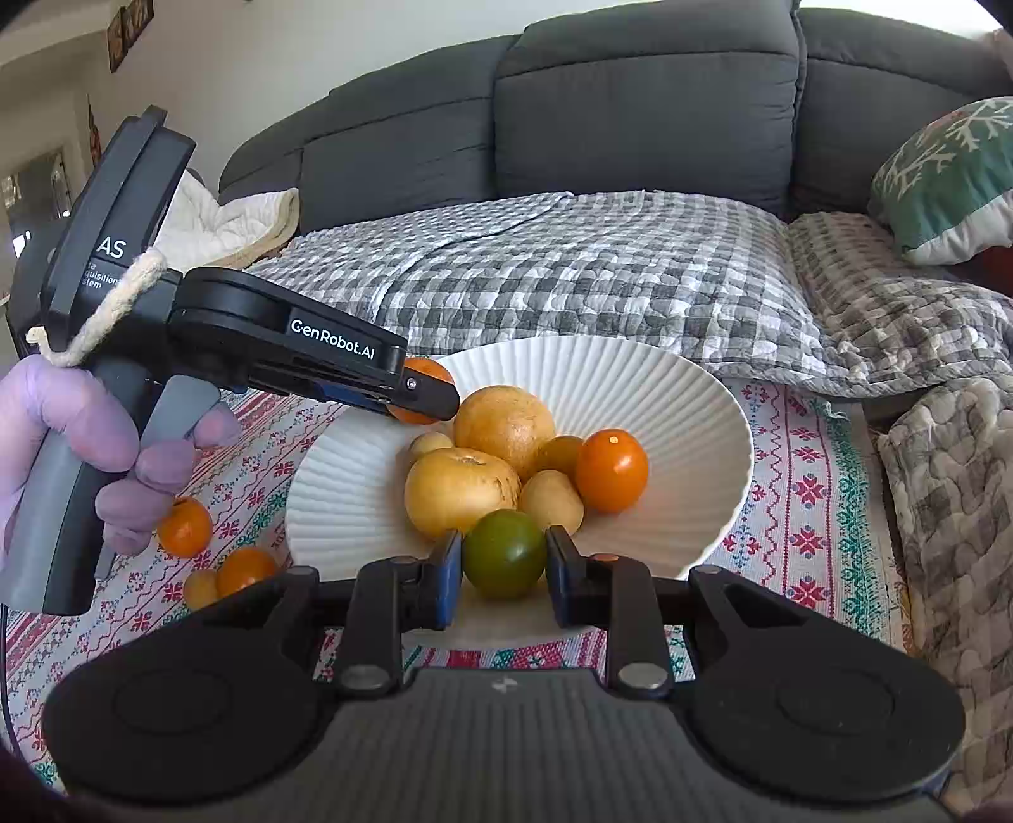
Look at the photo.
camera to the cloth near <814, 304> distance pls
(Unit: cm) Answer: About 32.9 centimetres.
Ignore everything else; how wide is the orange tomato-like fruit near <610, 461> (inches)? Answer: 1.1 inches, roughly.
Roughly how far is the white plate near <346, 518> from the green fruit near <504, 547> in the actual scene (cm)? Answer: Roughly 10.2 centimetres.
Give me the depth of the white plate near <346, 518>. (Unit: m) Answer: Close to 0.204 metres.
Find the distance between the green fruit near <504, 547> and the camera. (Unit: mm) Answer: The green fruit near <504, 547> sits about 132 millimetres away.
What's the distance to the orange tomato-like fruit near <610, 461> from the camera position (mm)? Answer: I'd say 178 millimetres.
